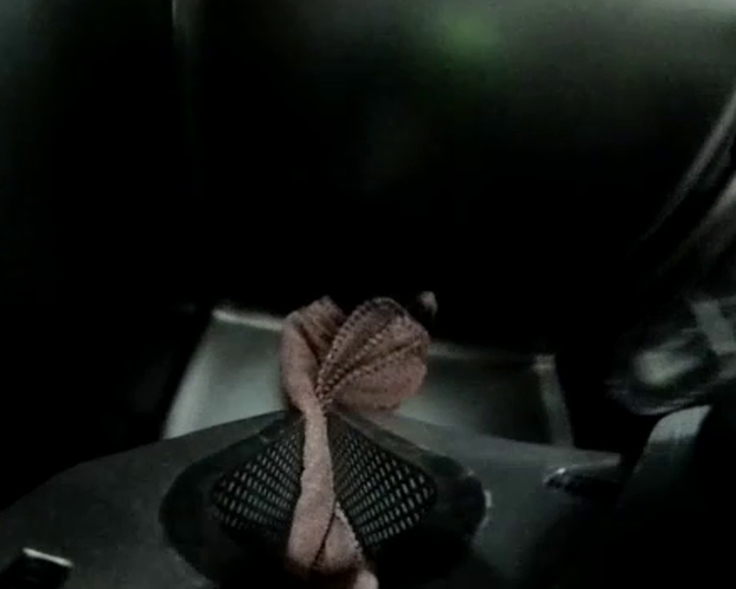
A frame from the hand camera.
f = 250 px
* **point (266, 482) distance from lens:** 7.6 centimetres
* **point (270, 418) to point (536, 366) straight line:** 23.8 centimetres
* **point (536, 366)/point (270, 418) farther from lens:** point (536, 366)
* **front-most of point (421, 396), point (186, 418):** point (186, 418)
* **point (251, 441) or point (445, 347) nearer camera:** point (251, 441)
